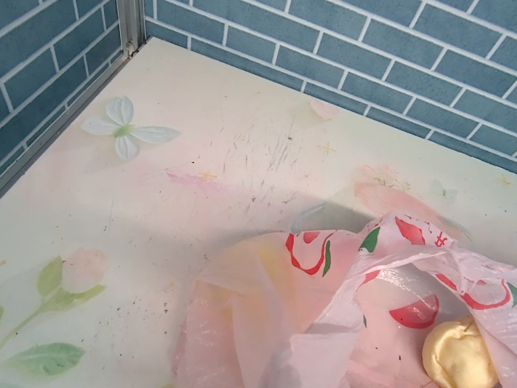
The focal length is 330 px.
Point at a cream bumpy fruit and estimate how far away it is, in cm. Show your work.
Pixel: (456, 359)
Endpoints: (429, 375), (486, 349)
Apparent size = √((486 - 429)² + (375 - 349)²) = 63 px
Real size ≈ 5.5 cm
Distance from the camera = focal length × real size / apparent size = 330 × 5.5 / 63 = 28.8 cm
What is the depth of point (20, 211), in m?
0.346
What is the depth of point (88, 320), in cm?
30.3
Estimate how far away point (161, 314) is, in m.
0.321
